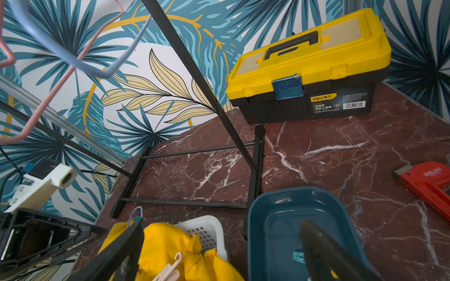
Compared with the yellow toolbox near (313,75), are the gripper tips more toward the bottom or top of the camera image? The gripper tips are nearer the bottom of the camera image than the yellow toolbox near (313,75).
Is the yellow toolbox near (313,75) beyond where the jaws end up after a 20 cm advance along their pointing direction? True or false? true
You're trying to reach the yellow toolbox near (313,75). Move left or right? Should be right.
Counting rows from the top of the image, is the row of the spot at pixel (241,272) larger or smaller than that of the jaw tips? The row number is larger for the spot at pixel (241,272).
